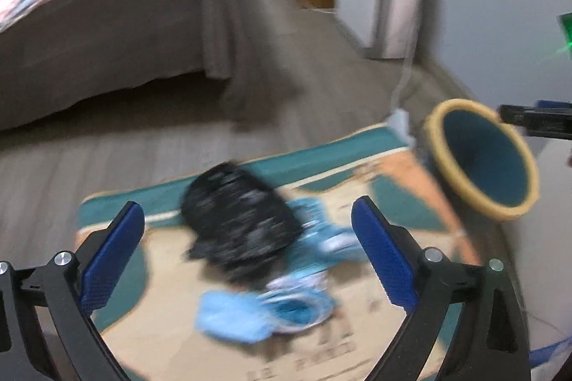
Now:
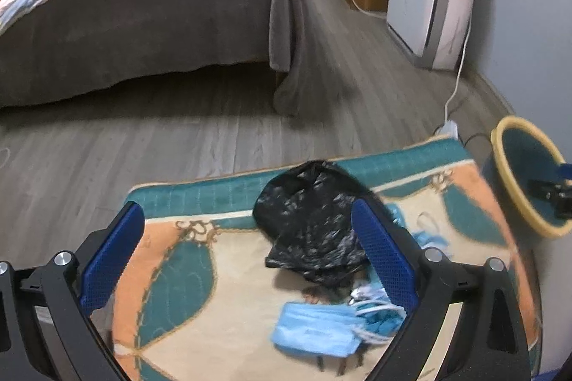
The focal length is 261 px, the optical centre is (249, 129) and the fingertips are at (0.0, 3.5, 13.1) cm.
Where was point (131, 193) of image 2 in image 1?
[82, 205]
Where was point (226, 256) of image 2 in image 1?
[161, 252]
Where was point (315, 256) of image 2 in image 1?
[229, 249]
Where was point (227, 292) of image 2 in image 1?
[163, 284]
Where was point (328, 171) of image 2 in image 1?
[237, 172]
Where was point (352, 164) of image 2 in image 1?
[273, 162]
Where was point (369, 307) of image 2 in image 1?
[282, 296]
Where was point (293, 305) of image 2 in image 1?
[218, 295]
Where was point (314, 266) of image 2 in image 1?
[228, 258]
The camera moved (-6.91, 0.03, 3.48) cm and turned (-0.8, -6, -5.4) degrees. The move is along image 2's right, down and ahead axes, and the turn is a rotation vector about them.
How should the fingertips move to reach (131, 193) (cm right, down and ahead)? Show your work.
Same point in image 1: (82, 205)
Lens distortion: too large to triangulate
Depth ≈ 33.4 cm
Right of the camera ≈ -16.7 cm
Down from the camera ≈ 9.0 cm
From the fingertips = (right, down, depth) - fingertips = (-16.7, 9.0, 33.4) - (0.0, 3.5, 13.1) = (-16.7, 5.5, 20.3) cm
Is that point where the fingertips would close? no
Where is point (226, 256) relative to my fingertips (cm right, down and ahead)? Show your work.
Same point in image 1: (161, 252)
Lens distortion: too large to triangulate
Depth ≈ 26.2 cm
Right of the camera ≈ -2.5 cm
Down from the camera ≈ 13.8 cm
From the fingertips = (right, down, depth) - fingertips = (-2.5, 13.8, 26.2) - (0.0, 3.5, 13.1) = (-2.5, 10.3, 13.1) cm
Is that point where the fingertips would close? no
